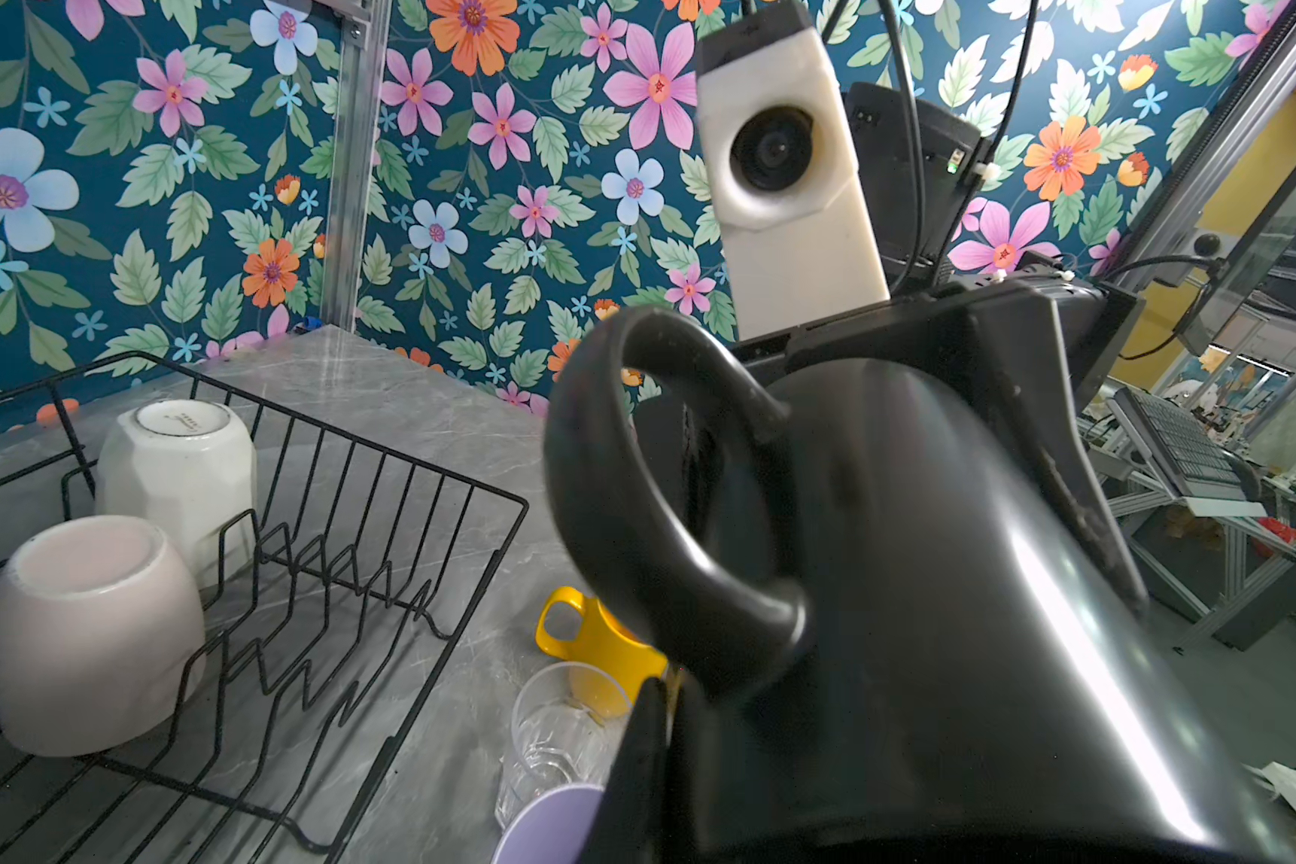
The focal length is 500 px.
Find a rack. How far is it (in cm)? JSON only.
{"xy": [352, 602], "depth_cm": 43.0}
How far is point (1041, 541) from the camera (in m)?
0.071
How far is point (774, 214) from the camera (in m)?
0.136
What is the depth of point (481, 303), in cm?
78.0
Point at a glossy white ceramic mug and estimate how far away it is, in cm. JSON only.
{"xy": [101, 617], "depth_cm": 25.0}
